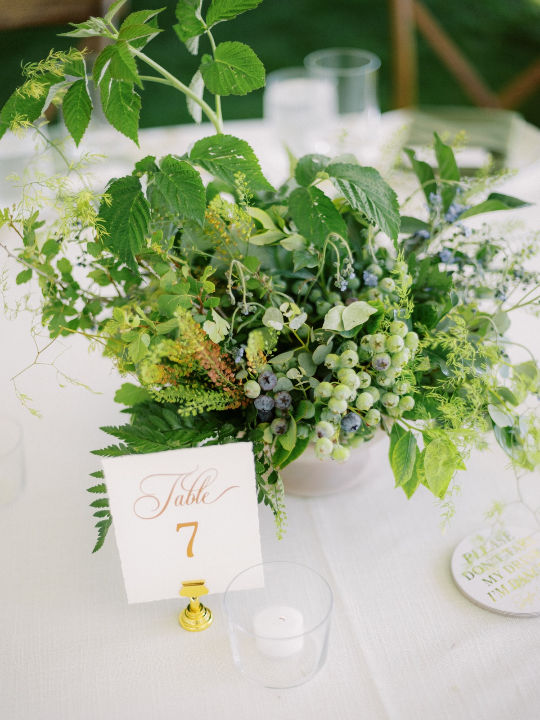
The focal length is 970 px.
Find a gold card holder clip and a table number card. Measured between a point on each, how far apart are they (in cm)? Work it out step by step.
Gold card holder clip: pixel (194, 607), depth ≈ 76.2 cm
Table number card: pixel (184, 518), depth ≈ 73.6 cm
Difference across the image ≈ 7.4 cm
Depth difference = 76.2 - 73.6 = 2.6 cm
Straight-line distance = sqrt(difference across the image^2 + depth difference^2) = sqrt(7.4^2 + 2.6^2) = 7.8 cm
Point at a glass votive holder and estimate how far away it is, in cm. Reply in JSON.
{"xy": [279, 623], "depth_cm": 73.1}
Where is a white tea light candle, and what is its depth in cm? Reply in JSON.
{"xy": [279, 631], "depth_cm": 72.5}
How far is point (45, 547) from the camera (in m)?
0.83
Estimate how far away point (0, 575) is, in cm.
80.6
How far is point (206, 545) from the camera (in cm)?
74.6
